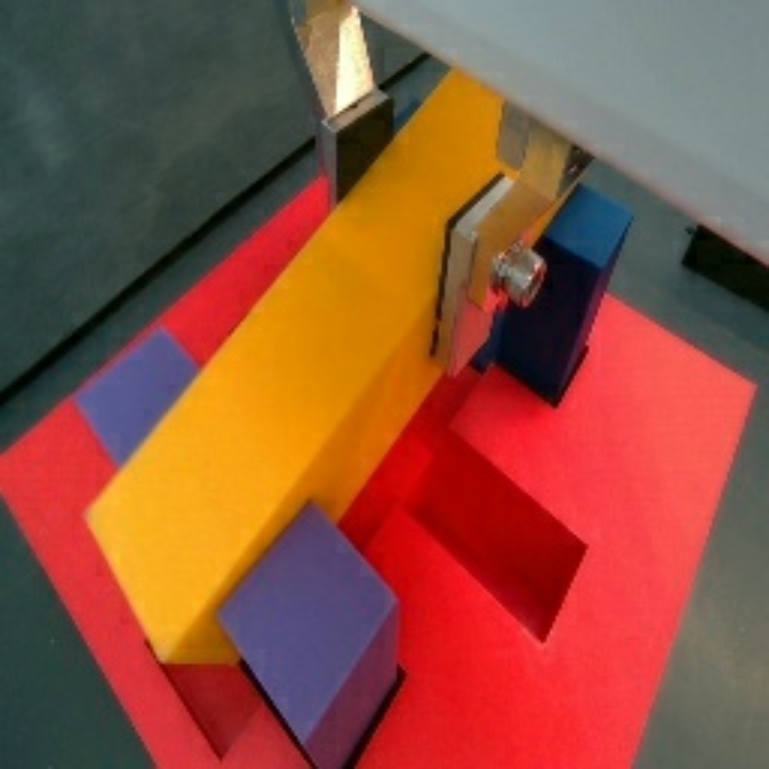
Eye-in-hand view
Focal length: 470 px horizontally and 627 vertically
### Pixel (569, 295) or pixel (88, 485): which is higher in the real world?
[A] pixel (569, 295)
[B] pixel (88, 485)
[A] pixel (569, 295)

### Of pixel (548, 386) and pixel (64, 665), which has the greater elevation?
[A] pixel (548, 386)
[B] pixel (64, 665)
[A] pixel (548, 386)

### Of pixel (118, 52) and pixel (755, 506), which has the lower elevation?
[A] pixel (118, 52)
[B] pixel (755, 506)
[B] pixel (755, 506)

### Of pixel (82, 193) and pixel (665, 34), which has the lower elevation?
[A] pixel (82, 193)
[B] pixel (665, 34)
[A] pixel (82, 193)

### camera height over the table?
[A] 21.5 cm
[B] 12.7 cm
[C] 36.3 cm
[A] 21.5 cm

